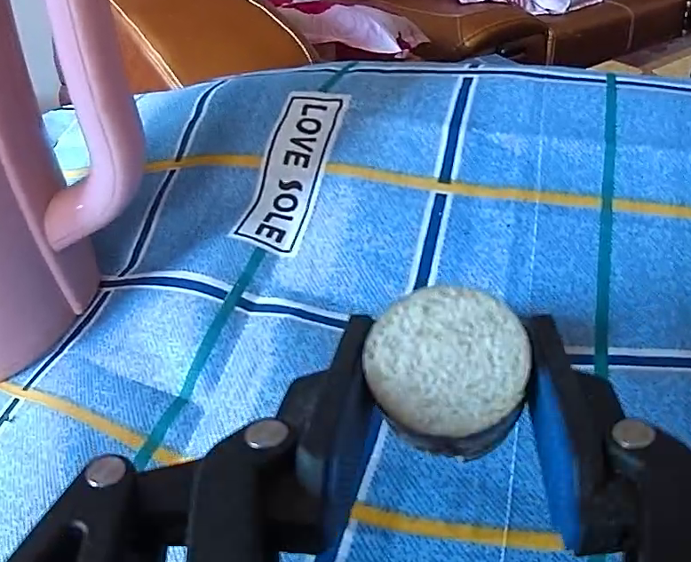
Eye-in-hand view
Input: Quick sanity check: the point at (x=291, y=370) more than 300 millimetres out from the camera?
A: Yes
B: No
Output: B
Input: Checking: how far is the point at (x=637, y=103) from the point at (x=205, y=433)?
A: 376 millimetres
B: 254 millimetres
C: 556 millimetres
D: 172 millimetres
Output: B
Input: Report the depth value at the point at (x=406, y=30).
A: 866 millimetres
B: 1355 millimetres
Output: B
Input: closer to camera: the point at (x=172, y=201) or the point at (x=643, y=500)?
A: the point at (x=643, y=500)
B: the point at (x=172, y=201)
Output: A
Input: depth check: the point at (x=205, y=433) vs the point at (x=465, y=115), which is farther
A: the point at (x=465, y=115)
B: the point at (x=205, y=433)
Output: A
